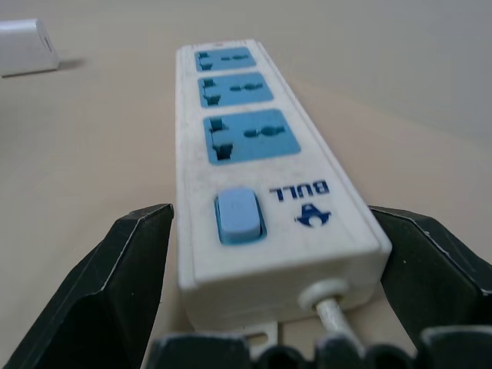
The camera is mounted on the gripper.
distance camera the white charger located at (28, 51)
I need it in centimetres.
Somewhere near 24.1 cm.
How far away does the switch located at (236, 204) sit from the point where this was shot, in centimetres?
Around 8.2 cm.
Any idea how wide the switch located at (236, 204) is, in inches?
Maybe 0.4 in.
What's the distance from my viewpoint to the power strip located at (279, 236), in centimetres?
7.8 cm from the camera.
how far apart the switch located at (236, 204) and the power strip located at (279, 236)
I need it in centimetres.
approx 1.4 cm
